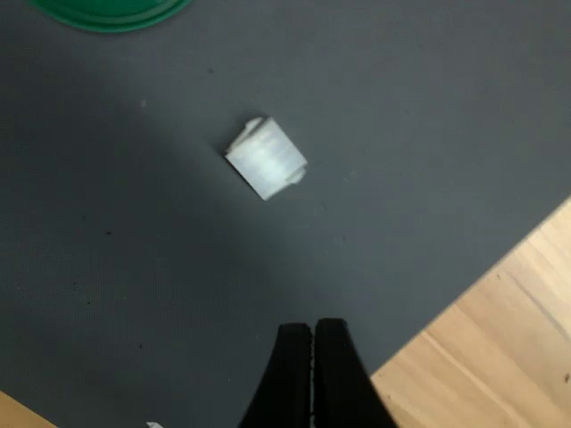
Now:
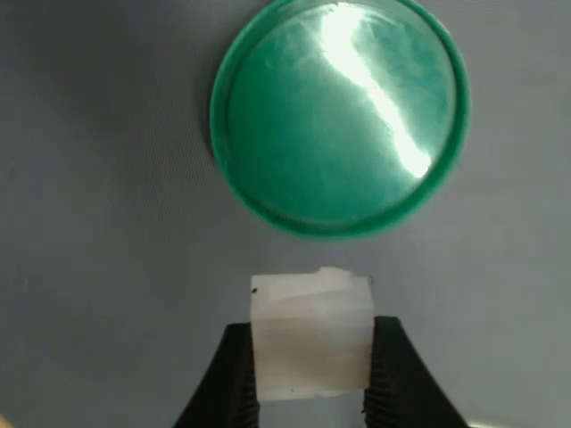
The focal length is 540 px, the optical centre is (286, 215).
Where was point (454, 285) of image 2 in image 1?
[270, 60]
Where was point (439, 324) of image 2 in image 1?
[273, 107]
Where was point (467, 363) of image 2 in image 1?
[318, 143]
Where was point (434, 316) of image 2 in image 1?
[265, 99]
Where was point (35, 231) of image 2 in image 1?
out of view
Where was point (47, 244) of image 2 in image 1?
out of view
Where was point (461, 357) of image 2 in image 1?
[309, 138]
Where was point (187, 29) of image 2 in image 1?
out of view
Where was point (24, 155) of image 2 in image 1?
out of view
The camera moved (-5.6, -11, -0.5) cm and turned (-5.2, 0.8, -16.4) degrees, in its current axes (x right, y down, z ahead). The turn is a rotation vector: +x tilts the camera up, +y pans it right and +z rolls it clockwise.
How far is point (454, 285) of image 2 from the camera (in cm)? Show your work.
In image 1: (270, 60)
Lens distortion: small
Corrected for the turn = (270, 60) rotated by (5.2, -0.8, 16.4) degrees = (315, 7)
Parallax in y = 7 - 285 = -278 px
Pixels from centre = 7 - 215 = -208 px
Depth = (focal length · move down - pixels from centre · move ahead) / parallax = (540 · (-11) - (-208) · (-0.5)) / (-278) = (-5940 - 104) / (-278) = -6044 / (-278) = 21.7 cm
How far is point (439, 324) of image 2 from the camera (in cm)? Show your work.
In image 1: (273, 107)
Lens distortion: small
Corrected for the turn = (273, 107) rotated by (5.2, -0.8, 16.4) degrees = (304, 55)
Parallax in y = 55 - 324 = -269 px
Pixels from centre = 55 - 215 = -160 px
Depth = (focal length · move down - pixels from centre · move ahead) / parallax = (540 · (-11) - (-160) · (-0.5)) / (-269) = (-5940 - 80) / (-269) = -6020 / (-269) = 22.4 cm
